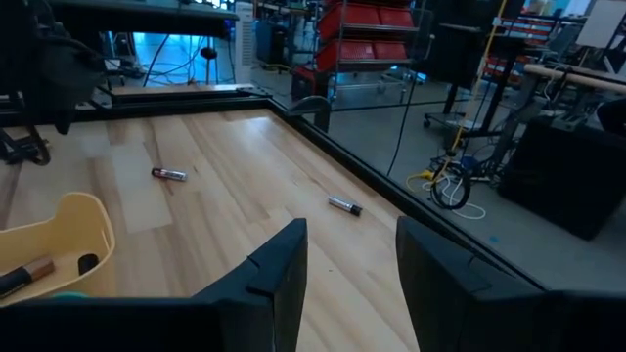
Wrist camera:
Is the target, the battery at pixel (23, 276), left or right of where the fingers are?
left

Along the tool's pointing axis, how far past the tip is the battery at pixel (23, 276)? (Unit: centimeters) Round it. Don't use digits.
ten centimetres

